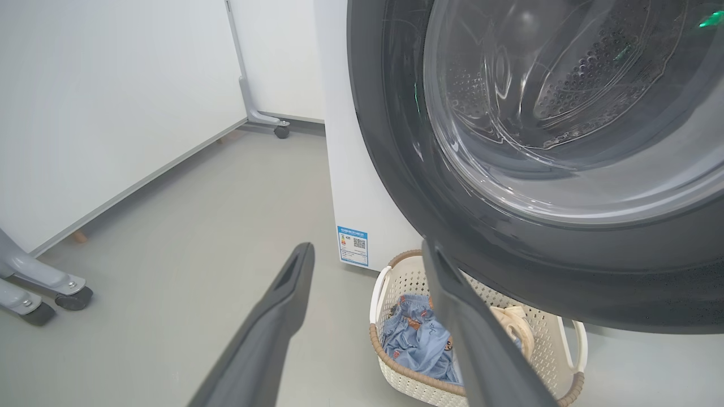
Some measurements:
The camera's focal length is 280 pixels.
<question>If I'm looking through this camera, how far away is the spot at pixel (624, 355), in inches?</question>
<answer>Roughly 19.6 inches.</answer>
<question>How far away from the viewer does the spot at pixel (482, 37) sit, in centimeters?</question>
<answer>It's roughly 33.4 centimeters from the lens.</answer>
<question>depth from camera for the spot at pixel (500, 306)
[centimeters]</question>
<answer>Close to 50.4 centimeters.</answer>
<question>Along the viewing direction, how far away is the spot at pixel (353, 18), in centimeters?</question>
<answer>Its depth is about 31.1 centimeters.</answer>
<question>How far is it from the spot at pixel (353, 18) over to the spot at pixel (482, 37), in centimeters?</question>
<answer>Estimated: 15.8 centimeters.</answer>
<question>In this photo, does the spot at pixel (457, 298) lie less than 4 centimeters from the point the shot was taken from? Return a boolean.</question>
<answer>false</answer>
